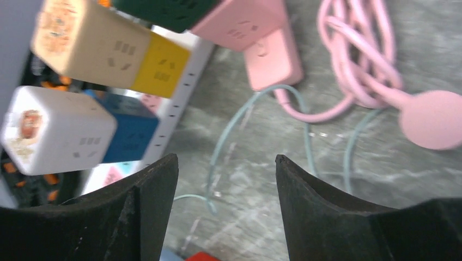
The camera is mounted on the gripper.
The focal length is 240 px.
Query: Would you say the pink socket cube at <243, 20> is to the right of my fingertips? True or false?
Result: True.
Query: in the frame, does the pink socket cube at <243, 20> sit left or right of the beige-yellow cube at <90, 43>?
Result: right
